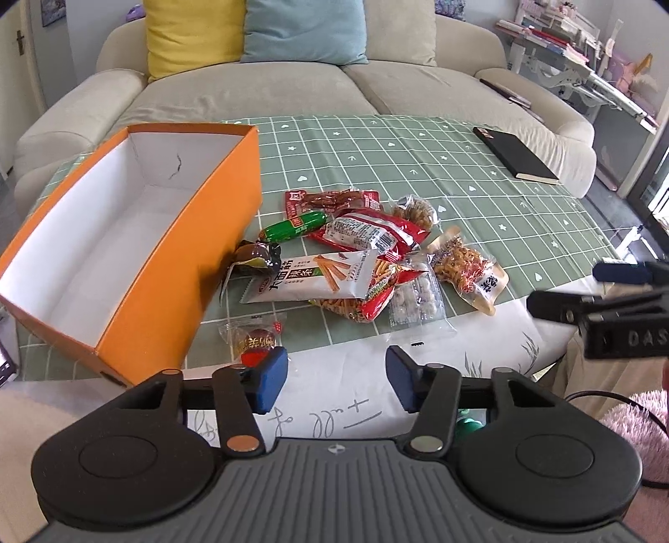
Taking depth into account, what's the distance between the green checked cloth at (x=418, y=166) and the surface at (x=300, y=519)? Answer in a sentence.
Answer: Measured point to point, the green checked cloth at (x=418, y=166) and the surface at (x=300, y=519) are 545 millimeters apart.
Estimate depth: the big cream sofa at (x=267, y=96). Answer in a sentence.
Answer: In camera coordinates, the big cream sofa at (x=267, y=96) has a depth of 652 millimeters.
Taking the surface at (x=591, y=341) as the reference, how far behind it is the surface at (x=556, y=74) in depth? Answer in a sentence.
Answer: In this image, the surface at (x=556, y=74) is behind the surface at (x=591, y=341) by roughly 1007 millimeters.
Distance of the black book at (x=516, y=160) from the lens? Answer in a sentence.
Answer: The distance from the camera to the black book at (x=516, y=160) comes out to 568 millimeters.
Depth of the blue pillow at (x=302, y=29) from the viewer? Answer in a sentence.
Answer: From the lens, the blue pillow at (x=302, y=29) is about 802 millimeters away.
